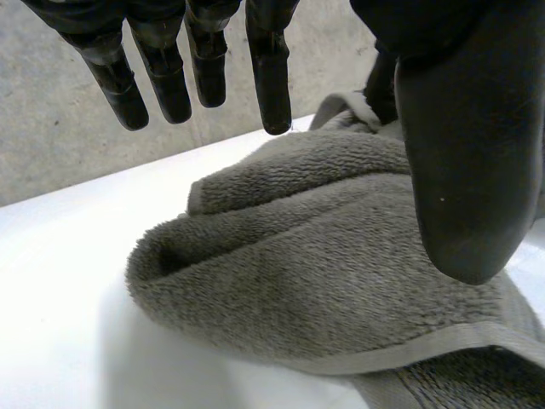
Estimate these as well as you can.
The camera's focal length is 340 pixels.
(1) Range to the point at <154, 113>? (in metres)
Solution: about 0.576 metres
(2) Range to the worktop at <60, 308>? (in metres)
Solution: about 0.308 metres
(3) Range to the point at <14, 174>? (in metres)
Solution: about 0.503 metres
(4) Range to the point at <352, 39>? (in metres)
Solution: about 0.731 metres
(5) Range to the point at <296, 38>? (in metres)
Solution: about 0.664 metres
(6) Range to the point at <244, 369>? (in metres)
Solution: about 0.247 metres
